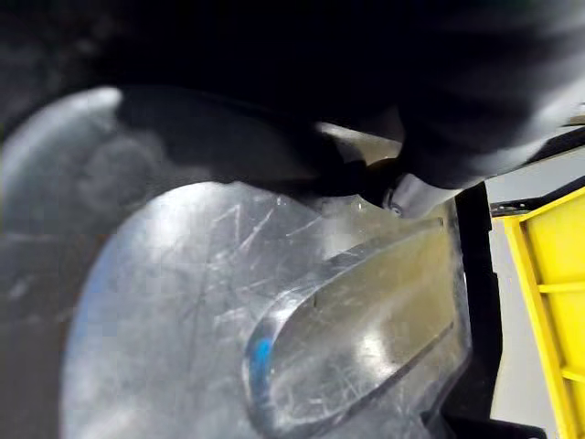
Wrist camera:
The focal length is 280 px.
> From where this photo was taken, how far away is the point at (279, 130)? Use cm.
8.2
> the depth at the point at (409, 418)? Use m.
0.165
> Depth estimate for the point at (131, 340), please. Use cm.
5.6
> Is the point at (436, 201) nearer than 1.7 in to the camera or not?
no
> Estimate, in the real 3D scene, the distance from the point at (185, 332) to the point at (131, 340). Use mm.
11
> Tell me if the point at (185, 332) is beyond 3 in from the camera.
no
